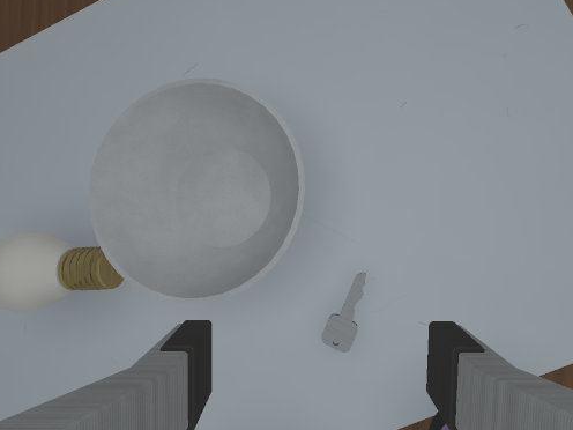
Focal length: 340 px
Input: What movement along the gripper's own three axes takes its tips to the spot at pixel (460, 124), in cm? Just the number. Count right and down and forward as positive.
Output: [9.0, -9.5, 9.8]
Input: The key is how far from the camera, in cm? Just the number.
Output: 20.4
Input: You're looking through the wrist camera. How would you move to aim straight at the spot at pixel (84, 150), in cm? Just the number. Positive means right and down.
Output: [-15.9, -8.2]
